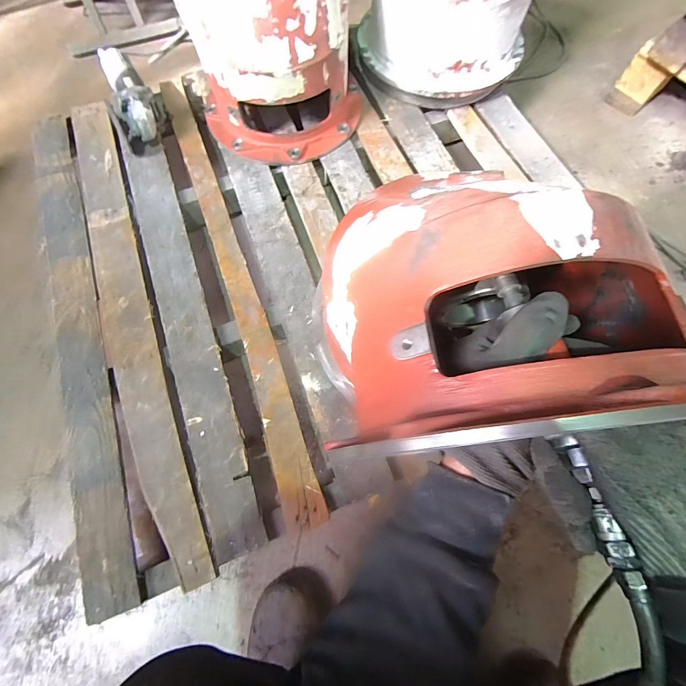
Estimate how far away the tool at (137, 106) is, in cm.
71.9
